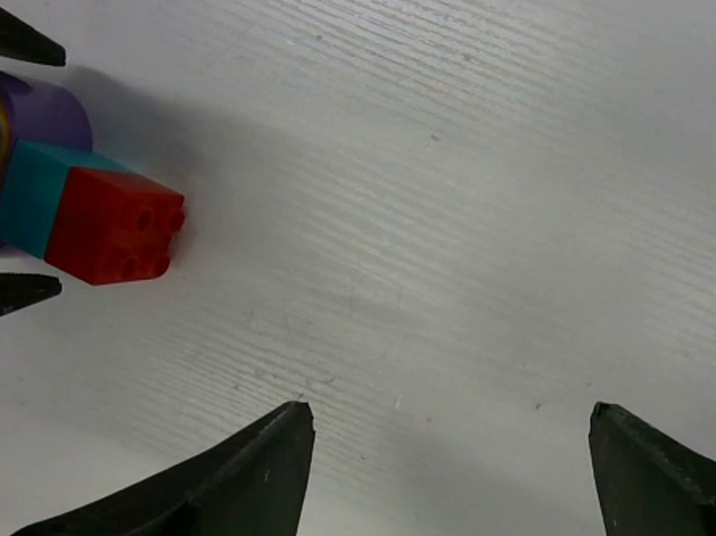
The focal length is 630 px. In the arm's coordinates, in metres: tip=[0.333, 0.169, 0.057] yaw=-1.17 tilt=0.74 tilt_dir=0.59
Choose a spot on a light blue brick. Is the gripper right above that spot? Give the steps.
Light blue brick: at (37, 170)
Where the gripper would land: (479, 369)
Offset right in the picture ≈ -0.130 m
Offset up in the picture ≈ 0.064 m
Picture right, in the arm's axes = (cos(yaw), sin(yaw)) = (cos(-1.17), sin(-1.17)) = (0.390, -0.921)
Picture up, in the arm's axes = (-sin(yaw), cos(yaw)) = (0.921, 0.390)
Move = offset right × picture right + offset up × picture up = -0.130 × (0.390, -0.921) + 0.064 × (0.921, 0.390) = (0.008, 0.145) m
Goal = tip + move = (0.333, 0.169) + (0.008, 0.145) = (0.341, 0.314) m
Distance to move = √(0.008² + 0.145²) = 0.145 m
Lined up (within 0.02 m)? 0.145 ≥ 0.02, so no
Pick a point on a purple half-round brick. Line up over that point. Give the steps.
Purple half-round brick: at (13, 108)
Where the gripper would land: (479, 369)
Offset right in the picture ≈ -0.136 m
Offset up in the picture ≈ 0.082 m
Picture right, in the arm's axes = (cos(yaw), sin(yaw)) = (cos(-1.17), sin(-1.17)) = (0.390, -0.921)
Picture up, in the arm's axes = (-sin(yaw), cos(yaw)) = (0.921, 0.390)
Move = offset right × picture right + offset up × picture up = -0.136 × (0.390, -0.921) + 0.082 × (0.921, 0.390) = (0.022, 0.157) m
Goal = tip + move = (0.333, 0.169) + (0.022, 0.157) = (0.355, 0.326) m
Distance to move = √(0.022² + 0.157²) = 0.159 m
Lined up to begin with (within 0.02 m)? 0.159 ≥ 0.02, so no
